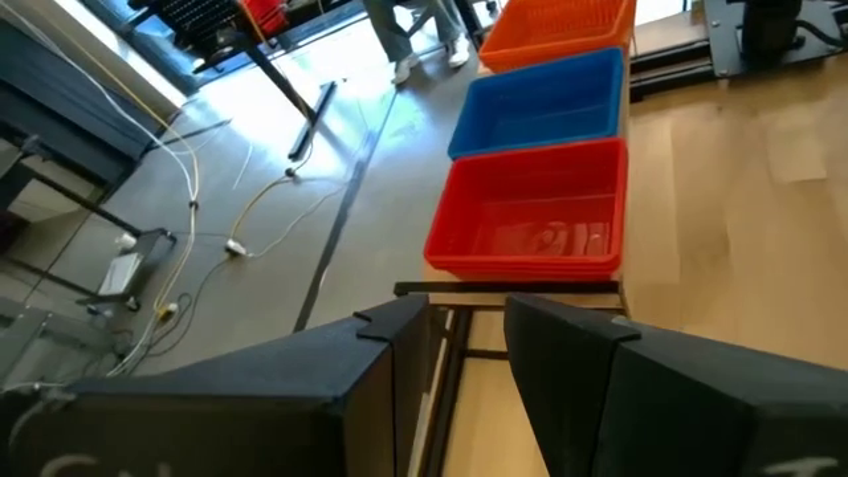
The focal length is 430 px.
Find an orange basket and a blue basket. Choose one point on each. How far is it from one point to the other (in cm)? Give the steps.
Orange basket: at (546, 31), depth ≈ 55.1 cm
Blue basket: at (543, 105), depth ≈ 48.1 cm
Offset across the image ≈ 12.1 cm
Depth offset = 55.1 − 48.1 = 7.0 cm
Straight-line distance = √(offset across the image² + depth offset²) = √(12.1² + 7.0²) = 14.0 cm
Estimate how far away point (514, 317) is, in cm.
9.8
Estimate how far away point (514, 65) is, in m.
0.503
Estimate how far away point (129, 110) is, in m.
4.211
